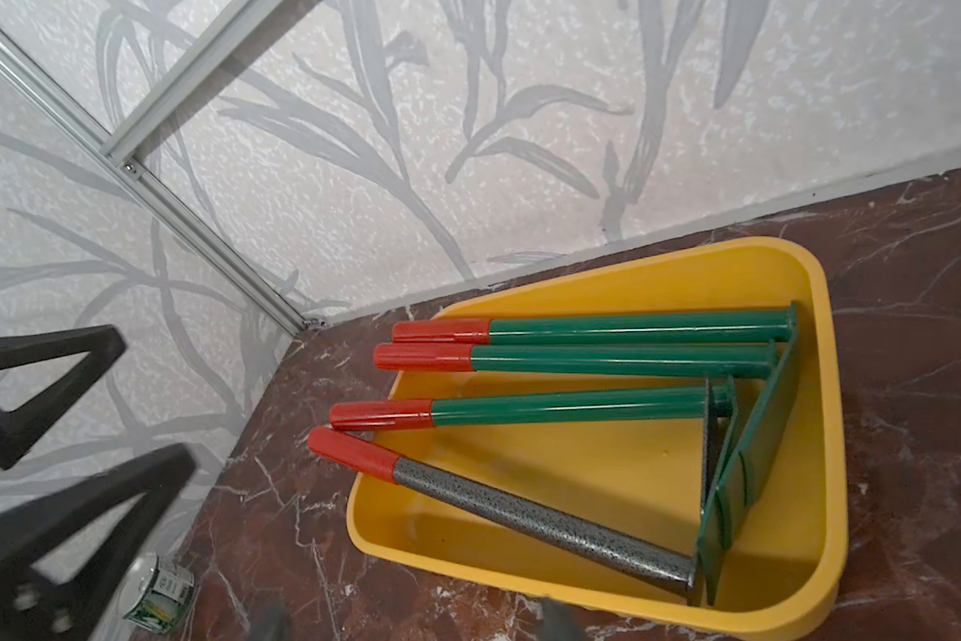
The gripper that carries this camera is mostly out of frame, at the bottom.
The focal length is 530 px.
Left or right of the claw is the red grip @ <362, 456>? left
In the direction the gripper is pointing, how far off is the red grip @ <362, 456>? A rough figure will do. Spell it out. twelve inches
